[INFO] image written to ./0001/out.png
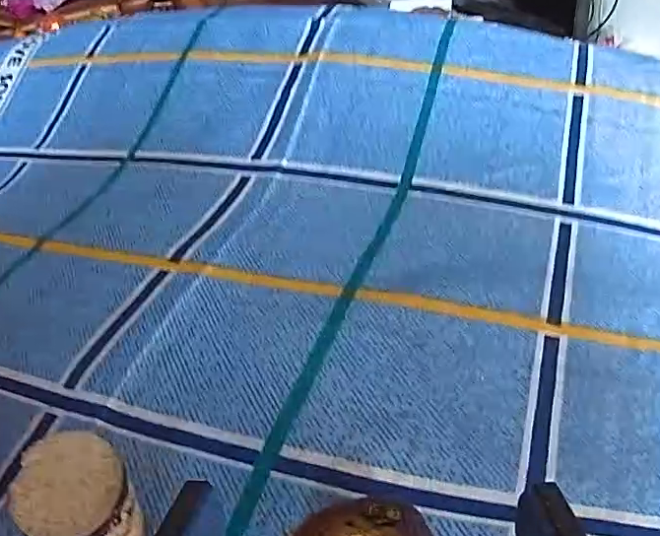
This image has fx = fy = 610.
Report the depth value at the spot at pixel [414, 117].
30.1 cm
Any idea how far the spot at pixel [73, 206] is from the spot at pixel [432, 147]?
18.6 cm
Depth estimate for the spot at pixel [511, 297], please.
22.1 cm
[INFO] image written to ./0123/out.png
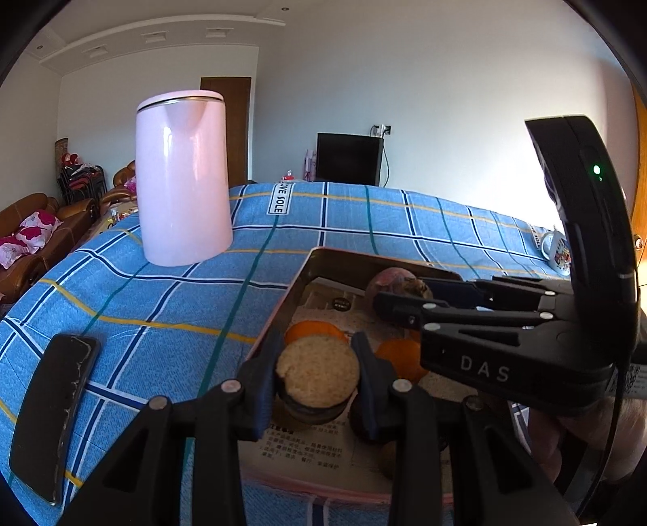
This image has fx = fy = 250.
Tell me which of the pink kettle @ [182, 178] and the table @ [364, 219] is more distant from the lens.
the table
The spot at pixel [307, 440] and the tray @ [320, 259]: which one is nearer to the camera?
the spot at pixel [307, 440]
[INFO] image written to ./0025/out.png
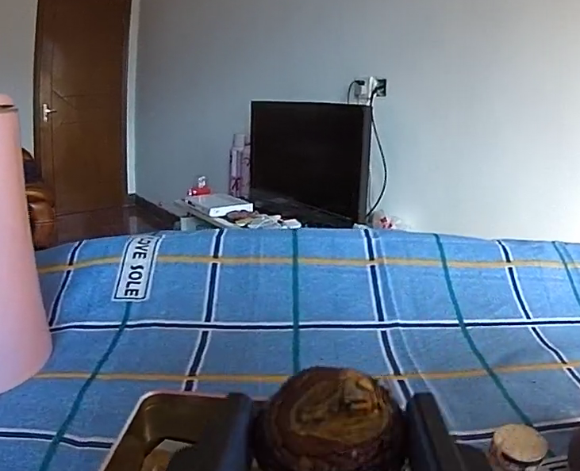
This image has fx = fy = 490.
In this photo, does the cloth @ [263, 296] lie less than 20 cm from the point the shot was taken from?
no
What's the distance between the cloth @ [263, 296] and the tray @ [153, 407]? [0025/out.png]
20.4 cm
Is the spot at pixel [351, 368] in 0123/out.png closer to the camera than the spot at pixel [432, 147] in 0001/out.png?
yes
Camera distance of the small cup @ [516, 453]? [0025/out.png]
22.0 cm
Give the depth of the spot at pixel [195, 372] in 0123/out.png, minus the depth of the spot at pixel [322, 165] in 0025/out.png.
-171.4 cm
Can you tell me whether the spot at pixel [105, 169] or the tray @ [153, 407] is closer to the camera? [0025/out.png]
the tray @ [153, 407]
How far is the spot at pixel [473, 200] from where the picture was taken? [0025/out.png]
151.8 cm
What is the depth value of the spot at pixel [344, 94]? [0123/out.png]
173.2 cm
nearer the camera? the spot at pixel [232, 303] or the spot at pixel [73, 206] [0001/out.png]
the spot at pixel [232, 303]
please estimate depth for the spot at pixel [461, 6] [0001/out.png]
184.8 cm
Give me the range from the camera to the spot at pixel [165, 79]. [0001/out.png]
34.7 cm
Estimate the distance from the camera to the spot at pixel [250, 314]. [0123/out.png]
20.9 cm
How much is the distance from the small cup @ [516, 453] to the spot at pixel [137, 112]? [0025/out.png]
438.2 cm
